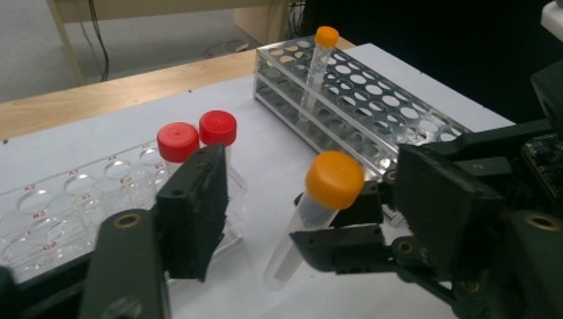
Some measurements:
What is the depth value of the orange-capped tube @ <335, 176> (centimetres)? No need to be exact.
Somewhere near 10 centimetres.
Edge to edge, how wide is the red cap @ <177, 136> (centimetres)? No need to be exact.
2 centimetres
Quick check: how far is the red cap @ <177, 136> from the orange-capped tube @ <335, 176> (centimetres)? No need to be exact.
Looks like 9 centimetres.
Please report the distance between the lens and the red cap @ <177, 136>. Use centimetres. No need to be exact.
Close to 15 centimetres.
